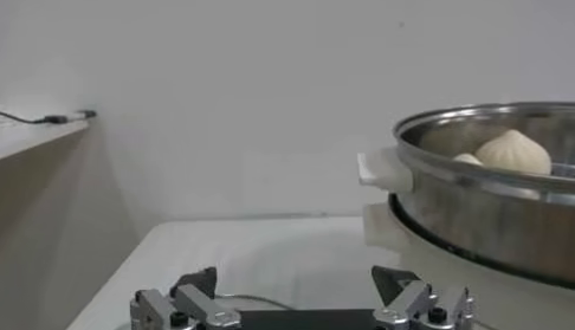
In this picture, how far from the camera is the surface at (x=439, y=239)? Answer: Roughly 305 mm
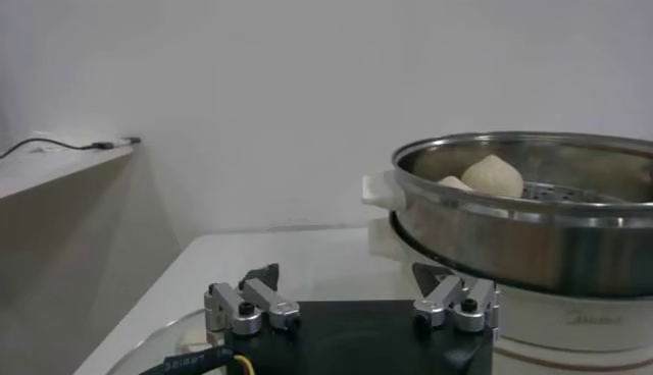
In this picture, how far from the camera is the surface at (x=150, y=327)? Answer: Roughly 459 mm
